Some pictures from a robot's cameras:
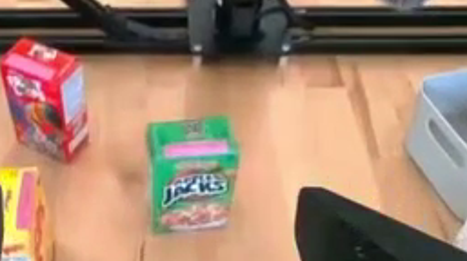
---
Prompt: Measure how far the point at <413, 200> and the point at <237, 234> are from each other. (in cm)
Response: 18.3 cm

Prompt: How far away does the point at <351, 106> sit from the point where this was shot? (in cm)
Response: 72.3 cm

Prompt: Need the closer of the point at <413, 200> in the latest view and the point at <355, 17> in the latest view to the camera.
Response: the point at <413, 200> in the latest view

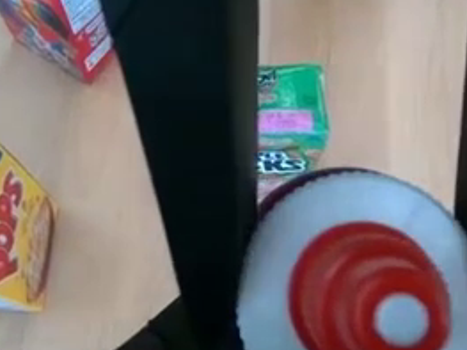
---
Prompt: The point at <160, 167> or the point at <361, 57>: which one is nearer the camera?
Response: the point at <160, 167>

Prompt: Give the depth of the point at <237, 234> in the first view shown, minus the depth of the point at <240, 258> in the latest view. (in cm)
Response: 52.6 cm

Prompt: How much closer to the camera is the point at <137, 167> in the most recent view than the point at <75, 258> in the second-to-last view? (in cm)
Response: 13.3 cm

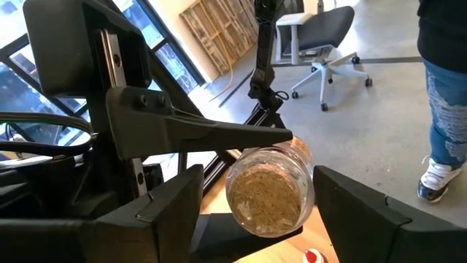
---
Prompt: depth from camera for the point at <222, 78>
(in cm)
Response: 361.5 cm

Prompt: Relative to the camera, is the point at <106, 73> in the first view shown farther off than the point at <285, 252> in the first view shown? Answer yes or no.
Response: yes

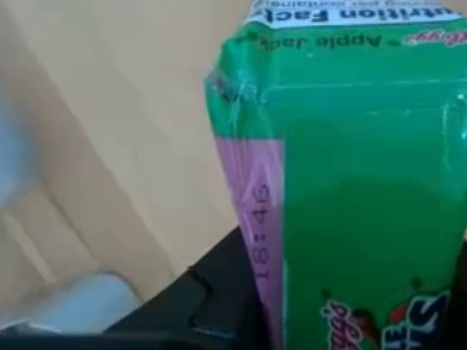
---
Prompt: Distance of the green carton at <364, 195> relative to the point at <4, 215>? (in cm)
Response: 38.7 cm

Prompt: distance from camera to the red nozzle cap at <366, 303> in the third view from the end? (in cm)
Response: 5.3 cm

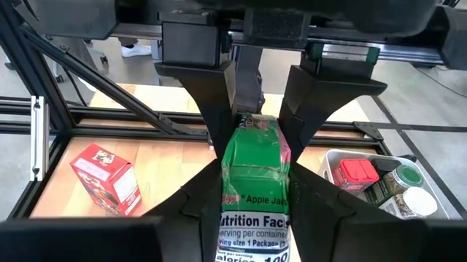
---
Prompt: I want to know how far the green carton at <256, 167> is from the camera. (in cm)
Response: 9.2 cm

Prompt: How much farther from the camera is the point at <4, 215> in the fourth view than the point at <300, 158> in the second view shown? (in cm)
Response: 8.0 cm

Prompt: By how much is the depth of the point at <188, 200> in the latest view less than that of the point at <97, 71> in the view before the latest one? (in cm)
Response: 29.1 cm

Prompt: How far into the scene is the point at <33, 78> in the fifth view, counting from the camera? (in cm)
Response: 39.3 cm

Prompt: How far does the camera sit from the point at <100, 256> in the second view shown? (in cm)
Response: 39.2 cm

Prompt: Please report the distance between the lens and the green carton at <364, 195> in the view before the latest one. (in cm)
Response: 6.5 cm

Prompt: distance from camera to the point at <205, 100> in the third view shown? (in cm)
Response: 336.6 cm

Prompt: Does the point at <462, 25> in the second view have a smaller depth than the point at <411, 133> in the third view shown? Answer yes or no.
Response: yes

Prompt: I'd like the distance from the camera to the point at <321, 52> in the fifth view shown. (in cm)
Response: 10.1 cm

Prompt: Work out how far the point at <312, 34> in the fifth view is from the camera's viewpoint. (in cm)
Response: 10.0 cm

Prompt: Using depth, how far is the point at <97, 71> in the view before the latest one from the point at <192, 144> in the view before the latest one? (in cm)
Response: 7.7 cm

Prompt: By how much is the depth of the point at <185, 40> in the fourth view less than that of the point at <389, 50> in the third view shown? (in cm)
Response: 171.4 cm

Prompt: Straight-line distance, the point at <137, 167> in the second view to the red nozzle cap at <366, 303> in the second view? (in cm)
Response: 37.1 cm

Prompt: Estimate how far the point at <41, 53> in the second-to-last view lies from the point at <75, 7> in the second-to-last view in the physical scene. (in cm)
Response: 3.9 cm

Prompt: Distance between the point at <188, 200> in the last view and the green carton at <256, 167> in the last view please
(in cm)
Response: 3.4 cm

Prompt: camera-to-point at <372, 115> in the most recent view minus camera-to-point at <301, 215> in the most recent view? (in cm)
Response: 199.5 cm

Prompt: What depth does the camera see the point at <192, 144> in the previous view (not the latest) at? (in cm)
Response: 35.8 cm

